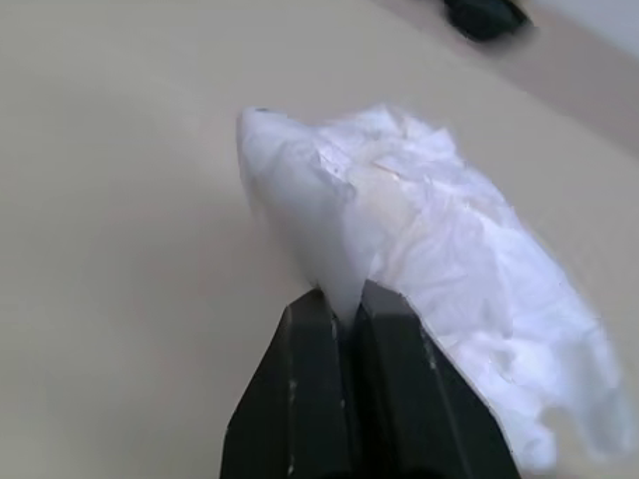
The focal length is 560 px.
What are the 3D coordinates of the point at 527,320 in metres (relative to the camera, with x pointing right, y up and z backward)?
(0.048, -0.019, -0.130)

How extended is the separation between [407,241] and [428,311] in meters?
0.01

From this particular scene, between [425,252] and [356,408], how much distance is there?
0.189ft

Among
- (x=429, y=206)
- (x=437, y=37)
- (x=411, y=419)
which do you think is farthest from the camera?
(x=437, y=37)

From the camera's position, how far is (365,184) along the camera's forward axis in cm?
12.2

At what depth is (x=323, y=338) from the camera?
7.2cm

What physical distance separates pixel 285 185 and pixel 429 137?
57 millimetres

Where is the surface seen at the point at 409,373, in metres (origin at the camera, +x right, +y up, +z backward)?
(0.011, -0.016, -0.066)

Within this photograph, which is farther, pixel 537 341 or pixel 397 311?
pixel 537 341

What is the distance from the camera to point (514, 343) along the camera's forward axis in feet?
0.41

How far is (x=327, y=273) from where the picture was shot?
0.270ft

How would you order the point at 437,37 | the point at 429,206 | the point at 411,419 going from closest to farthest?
the point at 411,419 → the point at 429,206 → the point at 437,37

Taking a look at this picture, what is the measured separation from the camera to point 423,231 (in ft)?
0.40

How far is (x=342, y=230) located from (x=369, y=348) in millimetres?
20

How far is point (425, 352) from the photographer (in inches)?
2.76

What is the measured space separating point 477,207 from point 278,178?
57 mm

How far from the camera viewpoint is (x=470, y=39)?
470 millimetres

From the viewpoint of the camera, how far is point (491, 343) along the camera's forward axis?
0.12m

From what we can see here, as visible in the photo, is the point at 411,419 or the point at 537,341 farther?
the point at 537,341

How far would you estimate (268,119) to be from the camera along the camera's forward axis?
12.6 cm

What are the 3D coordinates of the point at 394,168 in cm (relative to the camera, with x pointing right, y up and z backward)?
(1.7, 1.6, -12.9)

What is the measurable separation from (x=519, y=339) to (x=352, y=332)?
0.212ft
